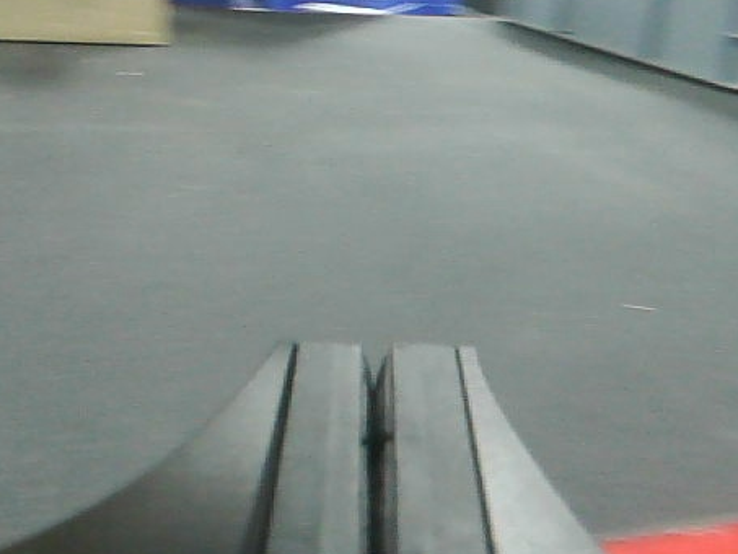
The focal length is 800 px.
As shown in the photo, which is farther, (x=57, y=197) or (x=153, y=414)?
(x=57, y=197)

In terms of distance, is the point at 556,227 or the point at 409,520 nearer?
the point at 409,520

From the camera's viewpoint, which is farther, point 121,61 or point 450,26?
point 450,26

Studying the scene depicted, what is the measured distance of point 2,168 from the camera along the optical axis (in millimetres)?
585

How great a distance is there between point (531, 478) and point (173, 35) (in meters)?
1.126

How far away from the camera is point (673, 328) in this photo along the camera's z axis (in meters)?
0.449

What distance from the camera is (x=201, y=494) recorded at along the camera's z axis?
0.076 meters

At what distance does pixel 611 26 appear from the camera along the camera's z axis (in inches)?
47.85

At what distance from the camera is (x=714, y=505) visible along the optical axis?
1.055ft

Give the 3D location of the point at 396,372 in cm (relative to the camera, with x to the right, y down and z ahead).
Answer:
(0.4, 1.2, 10.2)

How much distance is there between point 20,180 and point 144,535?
55.5 cm

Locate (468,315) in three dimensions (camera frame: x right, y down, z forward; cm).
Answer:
(5.4, 2.1, 44.3)

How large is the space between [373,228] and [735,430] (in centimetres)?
25.8

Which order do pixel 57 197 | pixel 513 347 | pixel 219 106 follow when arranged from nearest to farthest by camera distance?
pixel 513 347 → pixel 57 197 → pixel 219 106

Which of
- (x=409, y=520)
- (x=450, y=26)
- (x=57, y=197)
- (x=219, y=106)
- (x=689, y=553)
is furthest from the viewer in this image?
(x=450, y=26)

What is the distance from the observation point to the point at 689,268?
1.732 ft

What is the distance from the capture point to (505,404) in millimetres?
367

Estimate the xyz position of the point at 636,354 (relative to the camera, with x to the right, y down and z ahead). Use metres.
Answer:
(0.137, 0.039, 0.421)

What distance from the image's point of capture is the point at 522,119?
2.796 feet

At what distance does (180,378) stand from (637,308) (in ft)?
0.857

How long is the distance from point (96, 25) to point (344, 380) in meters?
0.967

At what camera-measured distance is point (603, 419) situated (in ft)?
1.198
